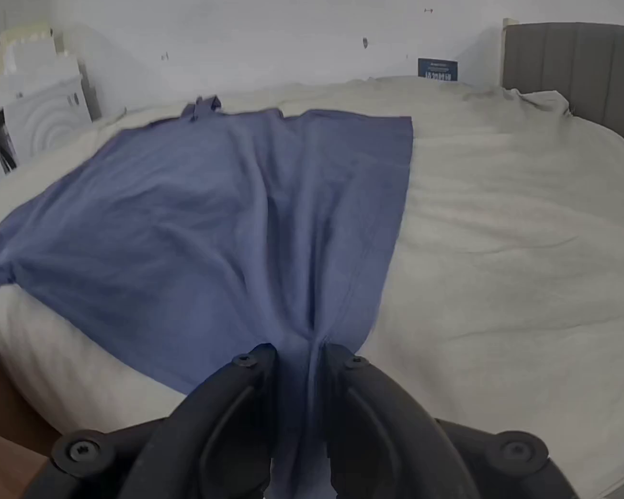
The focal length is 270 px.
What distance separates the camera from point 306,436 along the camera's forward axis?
0.282ft

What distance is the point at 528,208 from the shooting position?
0.210m

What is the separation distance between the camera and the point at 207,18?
0.873 meters

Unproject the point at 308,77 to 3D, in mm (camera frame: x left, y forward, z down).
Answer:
(10, 1021, -742)

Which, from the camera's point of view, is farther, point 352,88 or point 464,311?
point 352,88

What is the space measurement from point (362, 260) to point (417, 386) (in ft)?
0.279

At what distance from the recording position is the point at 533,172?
0.849ft

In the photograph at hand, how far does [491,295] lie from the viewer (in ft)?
0.502

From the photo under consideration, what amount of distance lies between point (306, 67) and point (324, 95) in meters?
0.503

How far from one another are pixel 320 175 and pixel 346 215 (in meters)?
0.053

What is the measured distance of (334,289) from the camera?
0.156 metres

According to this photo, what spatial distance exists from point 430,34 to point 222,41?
36.01 inches

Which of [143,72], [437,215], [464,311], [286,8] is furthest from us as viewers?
[143,72]

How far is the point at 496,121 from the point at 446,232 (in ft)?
1.268

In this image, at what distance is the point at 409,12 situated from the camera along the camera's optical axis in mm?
765

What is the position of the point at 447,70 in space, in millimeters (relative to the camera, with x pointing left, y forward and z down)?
(-586, 892, -739)

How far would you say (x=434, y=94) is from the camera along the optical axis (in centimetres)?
59.3

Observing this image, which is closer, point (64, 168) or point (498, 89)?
point (64, 168)

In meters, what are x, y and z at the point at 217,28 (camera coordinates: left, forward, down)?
(0.423, 0.906, -0.995)

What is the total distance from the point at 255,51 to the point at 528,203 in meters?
1.213

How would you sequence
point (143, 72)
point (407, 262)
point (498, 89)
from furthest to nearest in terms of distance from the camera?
point (143, 72), point (498, 89), point (407, 262)

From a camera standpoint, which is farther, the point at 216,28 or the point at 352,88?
the point at 216,28

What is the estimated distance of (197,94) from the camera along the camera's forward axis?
1129 millimetres
